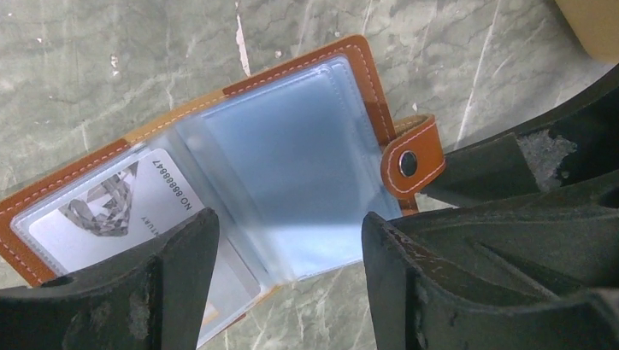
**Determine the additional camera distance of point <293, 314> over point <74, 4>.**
82 millimeters.

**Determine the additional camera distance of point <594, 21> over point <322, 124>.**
56 millimeters.

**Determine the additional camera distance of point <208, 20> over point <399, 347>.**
51 millimeters.

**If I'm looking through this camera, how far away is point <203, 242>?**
125 millimeters.

